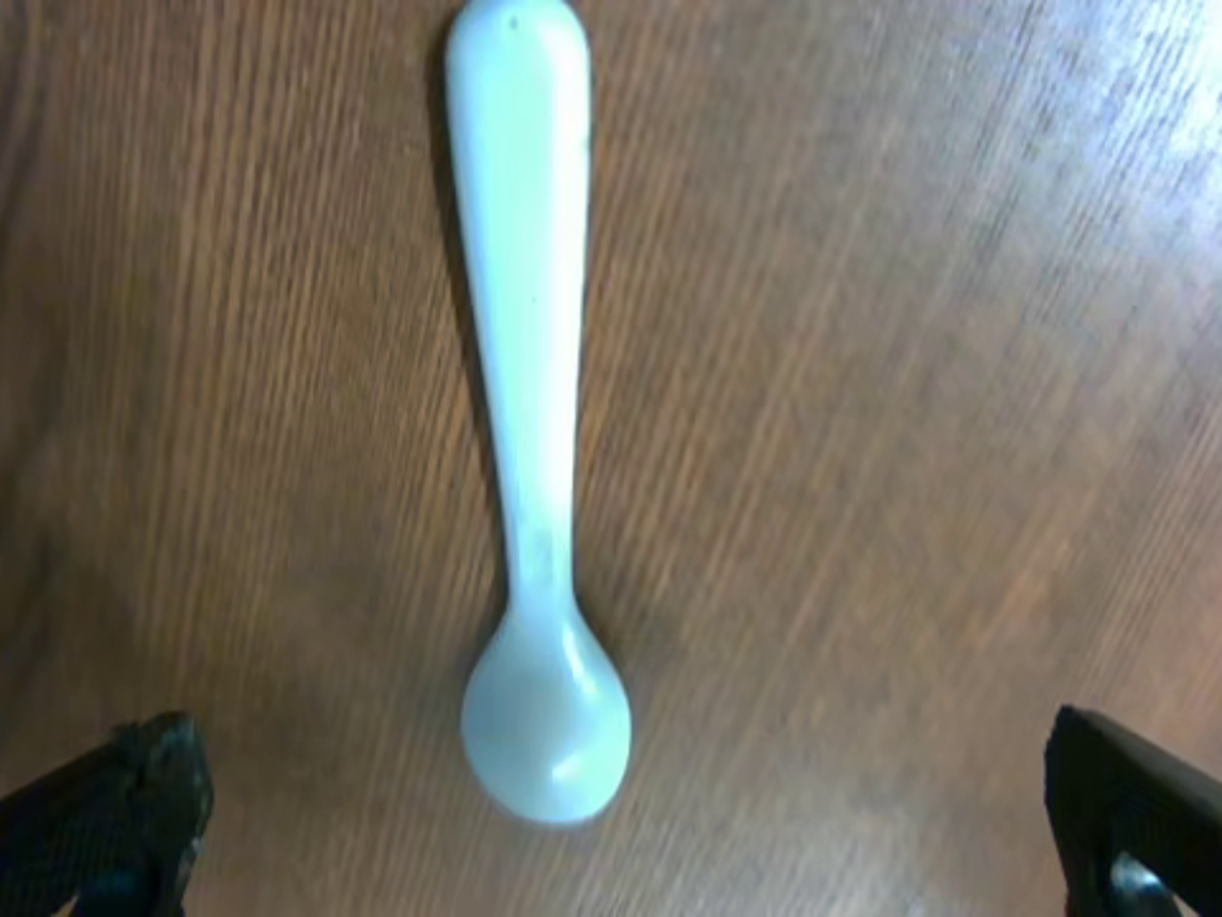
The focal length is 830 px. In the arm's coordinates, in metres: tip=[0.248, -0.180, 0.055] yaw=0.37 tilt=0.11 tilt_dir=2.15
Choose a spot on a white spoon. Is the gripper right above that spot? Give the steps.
White spoon: pixel (548, 709)
Spot straight below the gripper: (615, 532)
Error right in the image ≈ -0.013 m
Error up in the image ≈ -0.034 m
Image right, in the arm's axes = (cos(yaw), sin(yaw)) = (cos(0.37), sin(0.37)) = (0.932, 0.362)
Image up, in the arm's axes = (-sin(yaw), cos(yaw)) = (-0.362, 0.932)
Move = error right × image right + error up × image up = -0.013 × (0.932, 0.362) + (-0.034) × (-0.362, 0.932) = (0.000, -0.036) m
Target = tip + move = (0.248, -0.180) + (0.000, -0.036) = (0.248, -0.216) m
Distance to move = √(0.000² + (-0.036)²) = 0.036 m
Lined up (within 0.02 m)? 0.036 ≥ 0.02, so no
